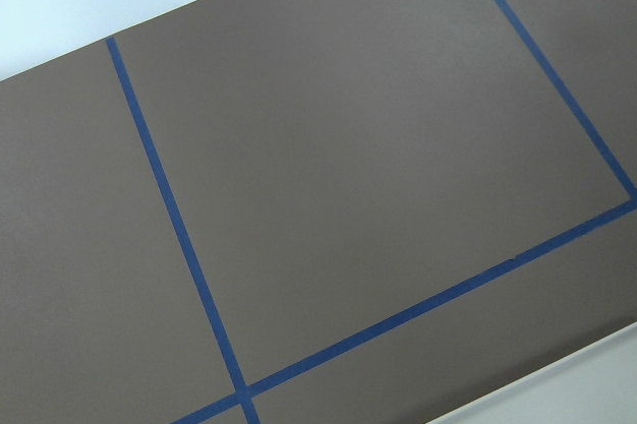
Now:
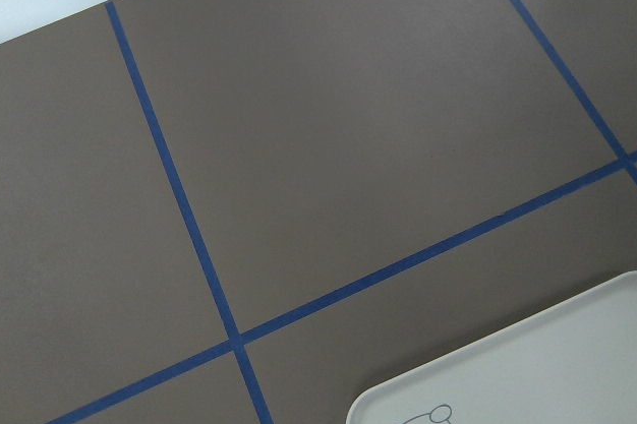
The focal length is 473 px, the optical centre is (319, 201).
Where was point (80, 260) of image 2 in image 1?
[82, 309]
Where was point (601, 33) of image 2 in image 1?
[612, 67]
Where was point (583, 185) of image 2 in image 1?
[596, 227]
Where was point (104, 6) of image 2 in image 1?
[105, 41]
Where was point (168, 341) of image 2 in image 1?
[173, 393]
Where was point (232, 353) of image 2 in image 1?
[239, 407]
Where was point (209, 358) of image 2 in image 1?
[215, 411]
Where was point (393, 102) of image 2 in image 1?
[400, 140]
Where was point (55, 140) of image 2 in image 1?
[55, 182]
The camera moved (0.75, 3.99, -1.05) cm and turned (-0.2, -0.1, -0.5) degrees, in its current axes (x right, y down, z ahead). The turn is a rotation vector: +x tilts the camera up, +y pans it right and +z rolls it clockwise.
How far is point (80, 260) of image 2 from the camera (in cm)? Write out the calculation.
In image 1: (82, 309)
Lens distortion: small
Without the rotation = (82, 309) rotated by (0.2, 0.1, 0.5) degrees = (82, 305)
Parallax in y = 305 - 260 = 45 px
Pixels from centre = 305 - 201 = 104 px
Depth = (focal length · move down - pixels from centre · move ahead) / parallax = (473 · 3.99 - 104 · (-1.05)) / 45 = (1887.27 - (-109.2)) / 45 = 1996.47 / 45 = 44.4 cm
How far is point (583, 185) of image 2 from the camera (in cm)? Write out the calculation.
In image 1: (596, 227)
Lens distortion: small
Without the rotation = (596, 227) rotated by (0.2, 0.1, 0.5) degrees = (597, 228)
Parallax in y = 228 - 185 = 43 px
Pixels from centre = 228 - 201 = 27 px
Depth = (focal length · move down - pixels from centre · move ahead) / parallax = (473 · 3.99 - 27 · (-1.05)) / 43 = (1887.27 - (-28.35)) / 43 = 1915.62 / 43 = 44.5 cm
